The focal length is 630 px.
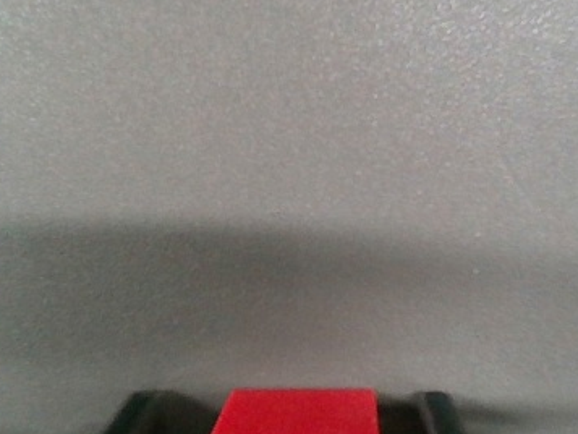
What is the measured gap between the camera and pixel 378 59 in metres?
0.143

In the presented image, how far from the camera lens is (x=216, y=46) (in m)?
0.145

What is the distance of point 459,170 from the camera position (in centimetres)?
14.4

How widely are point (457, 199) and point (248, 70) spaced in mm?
57

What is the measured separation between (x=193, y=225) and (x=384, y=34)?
6.3 cm

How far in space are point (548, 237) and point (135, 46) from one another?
0.106 metres

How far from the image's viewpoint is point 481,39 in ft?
0.463

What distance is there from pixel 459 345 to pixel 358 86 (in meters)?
0.066

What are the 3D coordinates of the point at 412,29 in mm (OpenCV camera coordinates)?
(28, -43, 142)

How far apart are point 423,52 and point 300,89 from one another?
30 millimetres

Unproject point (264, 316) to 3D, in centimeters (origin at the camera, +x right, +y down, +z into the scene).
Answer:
(-0.6, 2.4, 15.0)

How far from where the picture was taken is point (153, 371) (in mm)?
153

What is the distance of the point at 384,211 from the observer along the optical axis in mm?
146

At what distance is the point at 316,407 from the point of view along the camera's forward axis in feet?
0.450

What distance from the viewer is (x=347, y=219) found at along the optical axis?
0.482 feet

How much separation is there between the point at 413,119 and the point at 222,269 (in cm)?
5.7

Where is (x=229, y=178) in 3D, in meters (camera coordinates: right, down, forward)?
(-0.014, -0.009, 0.148)

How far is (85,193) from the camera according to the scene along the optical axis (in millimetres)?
151
